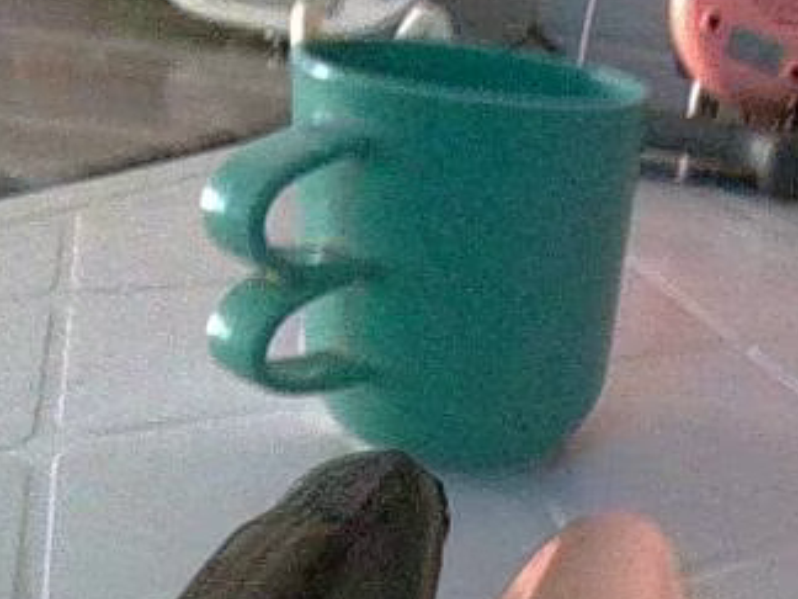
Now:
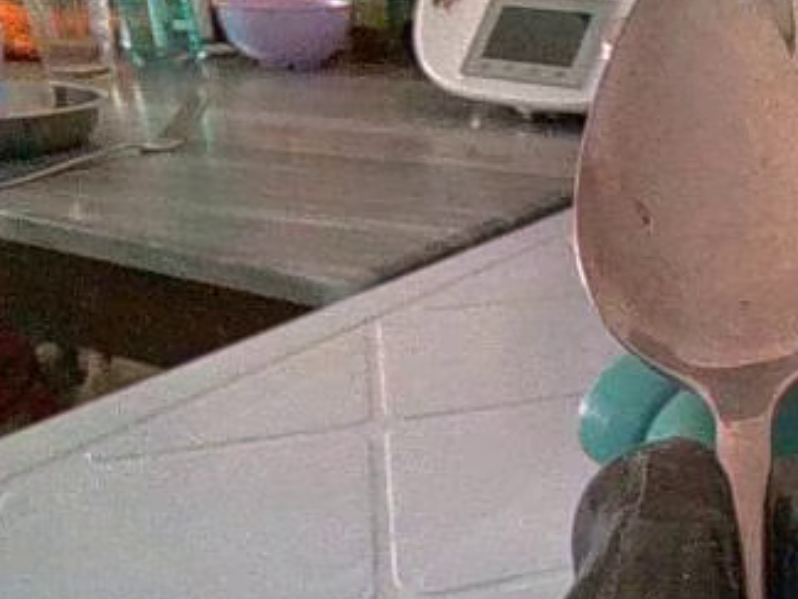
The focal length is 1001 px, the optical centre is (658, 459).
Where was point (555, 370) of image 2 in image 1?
hidden
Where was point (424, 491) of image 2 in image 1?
[105, 349]
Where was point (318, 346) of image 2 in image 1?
[4, 227]
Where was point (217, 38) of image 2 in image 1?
out of view
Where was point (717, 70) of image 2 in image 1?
out of view
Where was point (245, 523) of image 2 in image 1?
out of view
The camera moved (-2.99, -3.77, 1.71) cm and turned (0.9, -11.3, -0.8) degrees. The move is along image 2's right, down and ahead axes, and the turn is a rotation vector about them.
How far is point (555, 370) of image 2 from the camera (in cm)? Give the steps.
Same point in image 1: hidden, so can't triangulate
Depth by eye ≈ 37.7 cm
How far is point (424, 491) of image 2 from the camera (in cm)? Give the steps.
Same point in image 1: (105, 349)
Lens distortion: small
Without the rotation = (105, 349) rotated by (-0.9, 11.3, 0.8) degrees = (342, 367)
Shift in y = 367 − 491 = -124 px
Pixels from centre = 367 − 459 = -92 px
Depth = (focal length × move down − pixels from centre × move ahead) ÷ shift = (1001 × (-3.77) − (-92) × 1.71) ÷ (-124) = (-3773.77 − (-157.32)) ÷ (-124) = -3616.45 ÷ (-124) = 29.2 cm
